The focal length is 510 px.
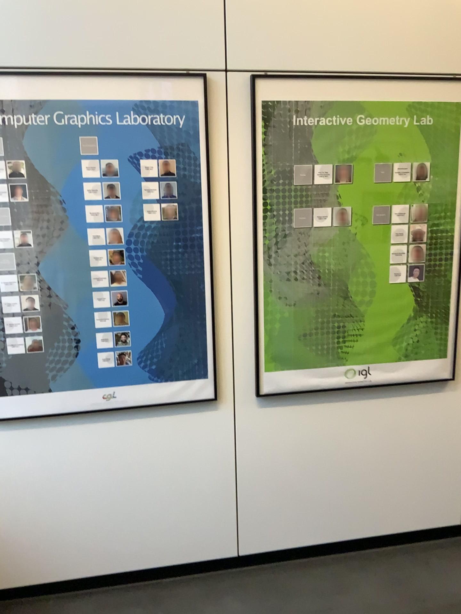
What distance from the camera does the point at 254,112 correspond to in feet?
6.49

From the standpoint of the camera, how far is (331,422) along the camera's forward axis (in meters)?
2.30

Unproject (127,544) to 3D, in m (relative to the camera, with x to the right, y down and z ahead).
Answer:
(-0.45, 1.07, 2.24)

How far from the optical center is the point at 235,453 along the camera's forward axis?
2.25 m

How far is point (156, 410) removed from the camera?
2148 mm

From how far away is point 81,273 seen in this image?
1966 mm

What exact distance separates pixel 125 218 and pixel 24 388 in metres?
0.78

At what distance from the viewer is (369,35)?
2016 millimetres

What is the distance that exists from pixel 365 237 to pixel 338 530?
138 cm

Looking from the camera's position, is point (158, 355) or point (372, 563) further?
point (372, 563)

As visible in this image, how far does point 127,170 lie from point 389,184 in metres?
1.06

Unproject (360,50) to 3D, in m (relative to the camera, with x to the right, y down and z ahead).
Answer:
(0.51, -0.99, 2.02)

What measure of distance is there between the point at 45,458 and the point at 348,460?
1.33 metres

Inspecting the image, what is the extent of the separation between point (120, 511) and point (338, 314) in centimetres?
126

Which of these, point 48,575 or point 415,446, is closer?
point 48,575

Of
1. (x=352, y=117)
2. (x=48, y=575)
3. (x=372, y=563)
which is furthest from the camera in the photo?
(x=372, y=563)

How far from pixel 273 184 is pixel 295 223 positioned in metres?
0.18

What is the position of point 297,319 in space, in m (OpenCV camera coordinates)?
(0.29, 0.08, 2.15)

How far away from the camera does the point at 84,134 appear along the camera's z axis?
1.88 meters

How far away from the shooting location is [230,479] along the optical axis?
227 centimetres

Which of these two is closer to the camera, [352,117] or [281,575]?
[352,117]

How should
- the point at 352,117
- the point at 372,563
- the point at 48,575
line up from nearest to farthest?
the point at 352,117
the point at 48,575
the point at 372,563

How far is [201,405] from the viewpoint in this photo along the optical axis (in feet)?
7.17
